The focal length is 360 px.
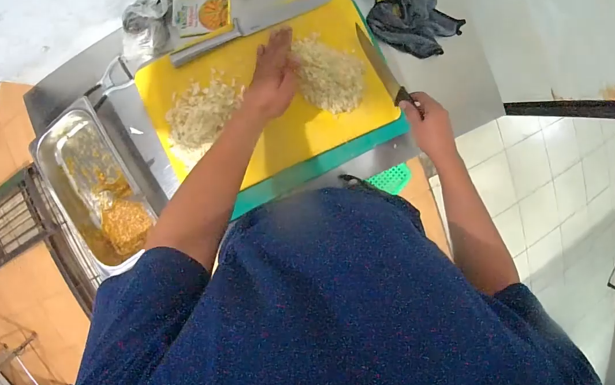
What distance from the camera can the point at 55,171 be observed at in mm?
601

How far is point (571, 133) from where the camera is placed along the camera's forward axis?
1.671m

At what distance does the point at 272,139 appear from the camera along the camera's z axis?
2.154 ft

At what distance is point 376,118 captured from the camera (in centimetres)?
66.6

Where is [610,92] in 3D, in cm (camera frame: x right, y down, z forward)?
(74.1, -24.5, 60.3)

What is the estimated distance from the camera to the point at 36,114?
0.578 meters

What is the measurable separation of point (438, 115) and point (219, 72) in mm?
396

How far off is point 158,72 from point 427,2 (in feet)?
1.817

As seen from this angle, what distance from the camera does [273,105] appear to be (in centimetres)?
55.8

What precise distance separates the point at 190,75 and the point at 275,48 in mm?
161

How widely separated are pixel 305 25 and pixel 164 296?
1.671ft

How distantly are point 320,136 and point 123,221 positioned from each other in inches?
16.82

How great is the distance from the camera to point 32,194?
4.171 ft

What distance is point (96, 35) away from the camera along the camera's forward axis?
0.545 metres

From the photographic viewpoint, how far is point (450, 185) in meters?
0.520

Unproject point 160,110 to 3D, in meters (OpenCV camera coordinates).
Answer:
(-0.273, -0.154, 0.611)

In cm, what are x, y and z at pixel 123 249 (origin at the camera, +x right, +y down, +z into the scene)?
(-37.9, 11.7, 65.7)
